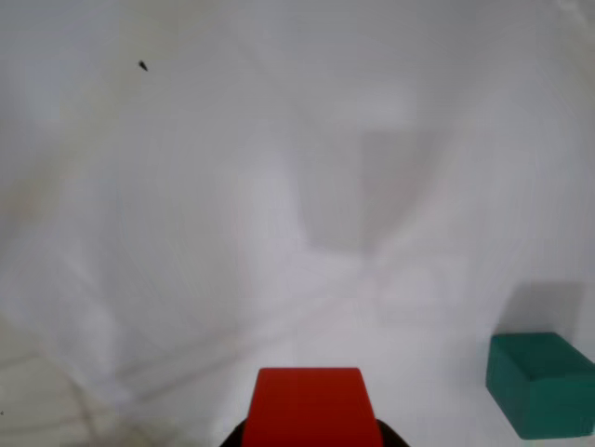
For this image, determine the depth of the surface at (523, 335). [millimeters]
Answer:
216 millimeters
